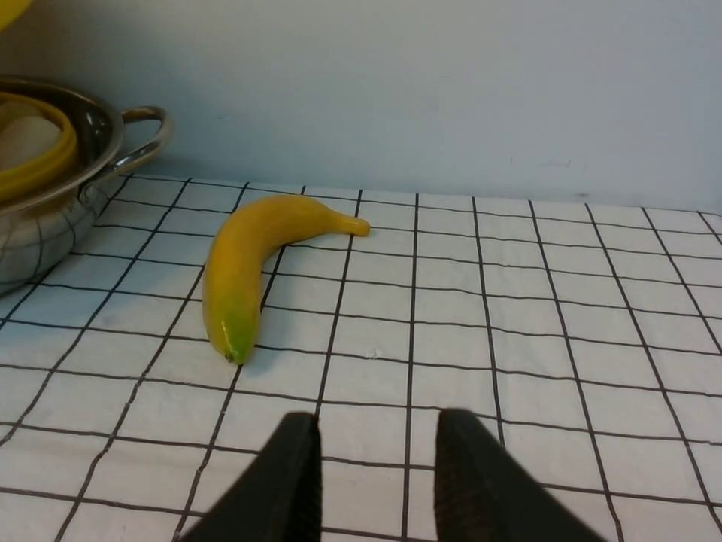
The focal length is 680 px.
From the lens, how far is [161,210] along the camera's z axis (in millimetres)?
538

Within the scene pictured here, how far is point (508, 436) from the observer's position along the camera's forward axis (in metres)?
0.34

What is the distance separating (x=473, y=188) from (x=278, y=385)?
0.29 metres

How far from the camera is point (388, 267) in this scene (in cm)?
48.1

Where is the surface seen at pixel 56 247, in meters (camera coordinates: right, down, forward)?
(-0.194, -0.015, 0.435)

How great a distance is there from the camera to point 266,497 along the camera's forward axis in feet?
0.28

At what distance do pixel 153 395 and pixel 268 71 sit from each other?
11.36 inches

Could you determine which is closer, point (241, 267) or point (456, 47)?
point (241, 267)

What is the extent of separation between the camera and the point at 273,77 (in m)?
0.54

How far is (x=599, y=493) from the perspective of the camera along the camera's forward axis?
0.32 m

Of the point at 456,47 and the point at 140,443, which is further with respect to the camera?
the point at 456,47

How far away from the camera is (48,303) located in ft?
1.40

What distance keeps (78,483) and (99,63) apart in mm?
363

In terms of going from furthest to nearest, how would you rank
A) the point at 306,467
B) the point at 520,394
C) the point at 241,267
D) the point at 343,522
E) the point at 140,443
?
1. the point at 241,267
2. the point at 520,394
3. the point at 140,443
4. the point at 343,522
5. the point at 306,467

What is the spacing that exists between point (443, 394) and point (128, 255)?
0.25 m

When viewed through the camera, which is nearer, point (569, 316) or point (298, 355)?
point (298, 355)

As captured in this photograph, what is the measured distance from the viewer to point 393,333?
1.360 ft

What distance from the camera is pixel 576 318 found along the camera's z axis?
0.43 m

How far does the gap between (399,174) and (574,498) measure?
33.3 centimetres

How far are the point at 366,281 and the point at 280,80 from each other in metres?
0.19

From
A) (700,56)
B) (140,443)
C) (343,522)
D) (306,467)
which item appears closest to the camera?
(306,467)

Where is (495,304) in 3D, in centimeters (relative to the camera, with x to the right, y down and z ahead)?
(8.8, 2.2, 44.6)

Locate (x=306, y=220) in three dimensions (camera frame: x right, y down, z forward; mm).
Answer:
(-40, -36, 495)
